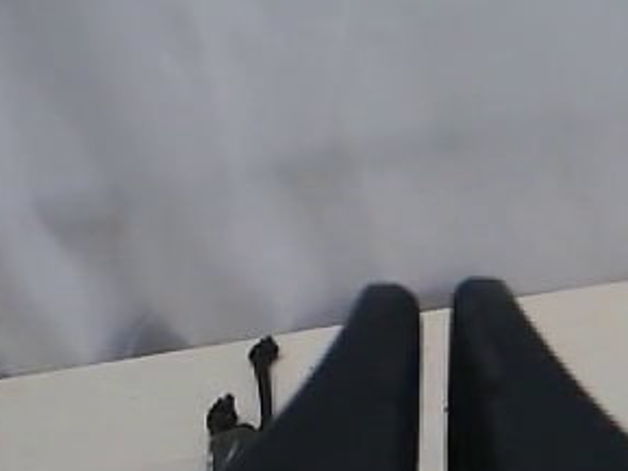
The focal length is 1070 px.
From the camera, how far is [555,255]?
2.169ft

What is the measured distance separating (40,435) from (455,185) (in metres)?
0.300

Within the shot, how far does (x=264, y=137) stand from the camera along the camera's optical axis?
2.111 feet

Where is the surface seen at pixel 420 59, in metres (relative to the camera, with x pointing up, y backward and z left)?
(0.100, -0.600, -0.060)

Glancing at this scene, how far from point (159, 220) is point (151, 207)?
1.0 centimetres

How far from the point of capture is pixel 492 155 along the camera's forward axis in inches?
24.73

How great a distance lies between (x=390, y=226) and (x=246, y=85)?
0.127 metres

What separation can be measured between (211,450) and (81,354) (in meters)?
0.178

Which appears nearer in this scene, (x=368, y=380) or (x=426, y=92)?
(x=368, y=380)

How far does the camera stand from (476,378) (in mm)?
93

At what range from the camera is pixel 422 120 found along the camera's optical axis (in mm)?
622

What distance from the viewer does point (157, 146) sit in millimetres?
657

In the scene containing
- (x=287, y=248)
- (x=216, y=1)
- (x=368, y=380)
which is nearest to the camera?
(x=368, y=380)

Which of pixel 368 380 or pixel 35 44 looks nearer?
pixel 368 380

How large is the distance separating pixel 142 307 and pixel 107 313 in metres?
0.025

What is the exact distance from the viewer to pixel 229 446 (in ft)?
2.001

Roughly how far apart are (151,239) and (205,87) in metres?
0.118

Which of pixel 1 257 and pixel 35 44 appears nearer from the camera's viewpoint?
pixel 35 44

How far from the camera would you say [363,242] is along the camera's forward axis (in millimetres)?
676

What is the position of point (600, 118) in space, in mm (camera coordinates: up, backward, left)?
(67, -604, -165)

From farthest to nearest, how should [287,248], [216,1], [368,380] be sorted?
1. [287,248]
2. [216,1]
3. [368,380]

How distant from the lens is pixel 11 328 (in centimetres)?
75.3

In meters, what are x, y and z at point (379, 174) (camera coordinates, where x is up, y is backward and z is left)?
(0.037, -0.647, -0.039)
